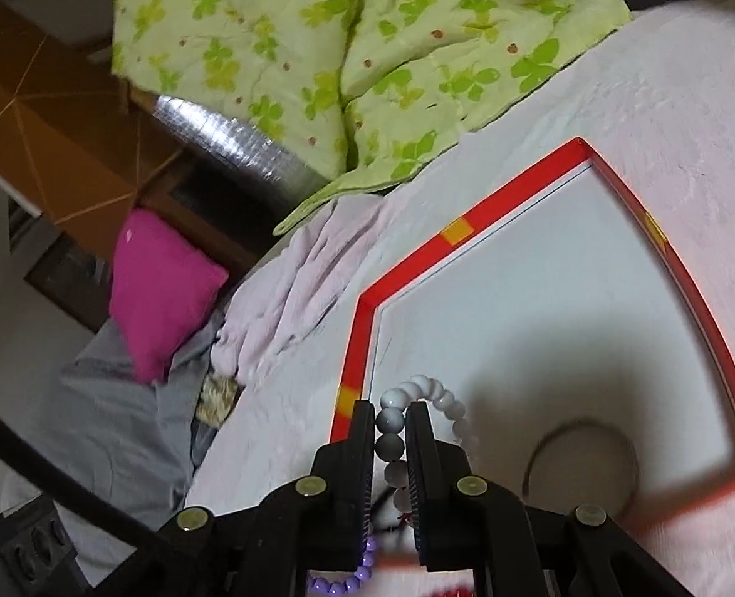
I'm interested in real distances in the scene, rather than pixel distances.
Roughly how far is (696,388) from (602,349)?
0.199 feet

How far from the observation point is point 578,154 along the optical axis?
0.837 feet

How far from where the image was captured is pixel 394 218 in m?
0.560

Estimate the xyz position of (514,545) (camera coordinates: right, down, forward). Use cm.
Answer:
(2.7, 4.7, 5.8)

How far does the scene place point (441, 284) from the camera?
1.100ft

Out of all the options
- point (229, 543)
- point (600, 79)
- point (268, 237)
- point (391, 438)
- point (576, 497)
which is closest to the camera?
point (229, 543)

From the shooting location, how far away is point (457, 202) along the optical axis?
0.420 m

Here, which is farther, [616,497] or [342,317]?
[342,317]

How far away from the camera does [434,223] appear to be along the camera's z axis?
438 mm

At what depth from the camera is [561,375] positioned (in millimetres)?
190

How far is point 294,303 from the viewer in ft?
1.987

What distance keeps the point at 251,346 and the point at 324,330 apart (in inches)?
8.65

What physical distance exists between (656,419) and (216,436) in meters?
0.738

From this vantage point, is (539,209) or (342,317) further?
(342,317)

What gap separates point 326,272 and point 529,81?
0.413 meters

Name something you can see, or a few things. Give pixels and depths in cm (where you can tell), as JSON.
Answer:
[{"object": "white floor", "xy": [546, 287], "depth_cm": 23.5}, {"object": "white bead bracelet", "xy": [432, 396]}, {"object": "round silver bangle", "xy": [583, 462]}, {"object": "purple bracelet", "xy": [344, 577]}]

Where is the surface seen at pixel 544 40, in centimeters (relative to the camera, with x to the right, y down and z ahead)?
(25.0, -37.7, 42.1)

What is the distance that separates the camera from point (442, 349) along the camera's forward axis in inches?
11.27
